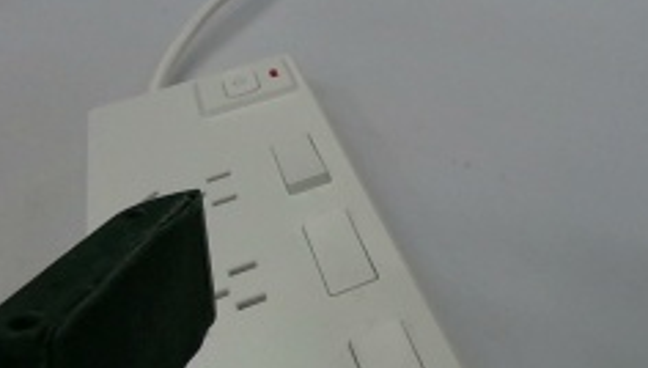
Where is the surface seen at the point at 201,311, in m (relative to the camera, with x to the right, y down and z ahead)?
(-0.017, 0.019, 0.091)

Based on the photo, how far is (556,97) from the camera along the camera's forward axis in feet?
0.797

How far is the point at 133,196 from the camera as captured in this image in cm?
20.9

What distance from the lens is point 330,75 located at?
0.948 ft

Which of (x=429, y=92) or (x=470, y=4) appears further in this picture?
(x=470, y=4)

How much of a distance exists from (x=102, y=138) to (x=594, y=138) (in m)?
0.188

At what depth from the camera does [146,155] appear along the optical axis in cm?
22.5

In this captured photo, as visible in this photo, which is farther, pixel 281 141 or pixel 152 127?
pixel 152 127

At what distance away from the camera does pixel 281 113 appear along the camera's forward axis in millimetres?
228

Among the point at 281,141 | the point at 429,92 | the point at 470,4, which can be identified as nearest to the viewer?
the point at 281,141

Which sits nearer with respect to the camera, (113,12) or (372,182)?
(372,182)

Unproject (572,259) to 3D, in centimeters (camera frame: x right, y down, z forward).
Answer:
(7.9, 2.4, 18.1)

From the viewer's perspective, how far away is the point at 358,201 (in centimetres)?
18.4

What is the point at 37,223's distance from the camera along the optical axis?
24.7 cm

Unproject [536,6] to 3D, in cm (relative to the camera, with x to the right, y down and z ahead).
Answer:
(11.4, -9.5, 30.4)

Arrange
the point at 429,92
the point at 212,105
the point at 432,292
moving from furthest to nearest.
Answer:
the point at 429,92
the point at 212,105
the point at 432,292

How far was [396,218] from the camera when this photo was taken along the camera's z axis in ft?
0.692

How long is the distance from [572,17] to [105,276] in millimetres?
282

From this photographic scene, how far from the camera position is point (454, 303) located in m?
0.179

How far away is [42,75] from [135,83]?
0.192 ft

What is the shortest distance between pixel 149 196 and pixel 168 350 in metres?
0.131

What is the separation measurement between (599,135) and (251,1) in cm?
22.9

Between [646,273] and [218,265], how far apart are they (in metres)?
0.128
